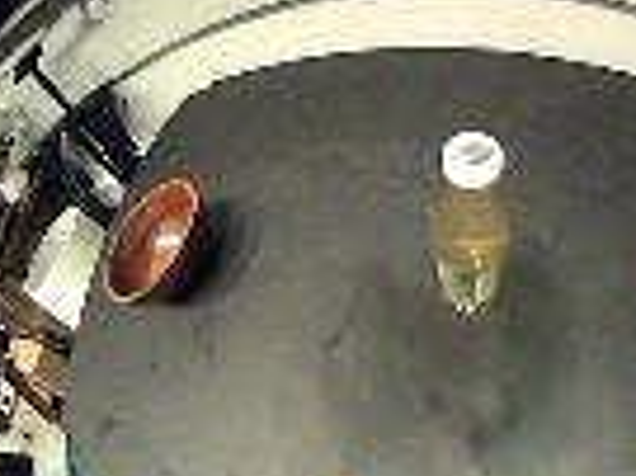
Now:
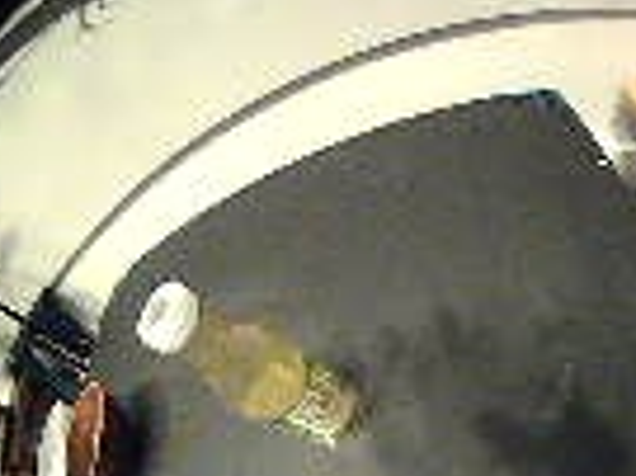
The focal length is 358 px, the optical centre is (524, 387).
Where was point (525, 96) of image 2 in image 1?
out of view
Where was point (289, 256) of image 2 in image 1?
[428, 135]
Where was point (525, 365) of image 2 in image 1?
[627, 303]
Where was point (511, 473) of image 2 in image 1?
[602, 376]
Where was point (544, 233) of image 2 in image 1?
out of view
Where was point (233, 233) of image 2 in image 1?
[358, 89]
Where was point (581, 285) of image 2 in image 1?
out of view
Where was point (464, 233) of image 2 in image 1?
[596, 183]
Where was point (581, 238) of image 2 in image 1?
out of view
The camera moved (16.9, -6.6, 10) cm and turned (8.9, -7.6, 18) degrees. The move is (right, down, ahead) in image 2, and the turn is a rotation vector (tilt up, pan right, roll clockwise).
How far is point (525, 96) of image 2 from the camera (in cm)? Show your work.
In image 1: out of view, so can't triangulate
Estimated depth ≈ 57.9 cm
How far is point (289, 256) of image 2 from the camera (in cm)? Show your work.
In image 1: (428, 135)
Lens distortion: too large to triangulate
Estimated depth ≈ 46.4 cm
